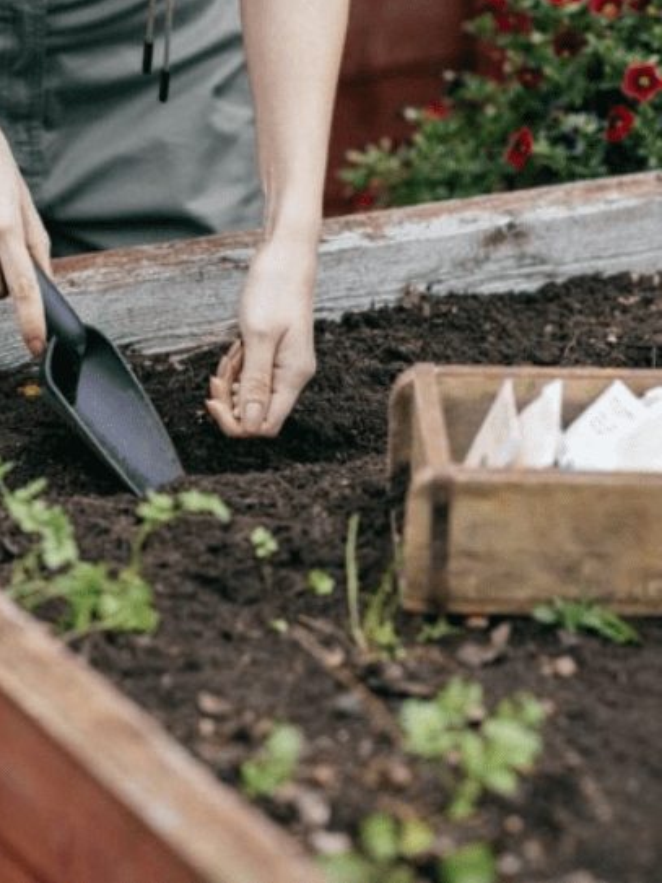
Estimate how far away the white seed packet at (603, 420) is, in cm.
204.9
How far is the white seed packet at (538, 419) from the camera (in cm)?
201.9
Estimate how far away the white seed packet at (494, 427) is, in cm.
201.9
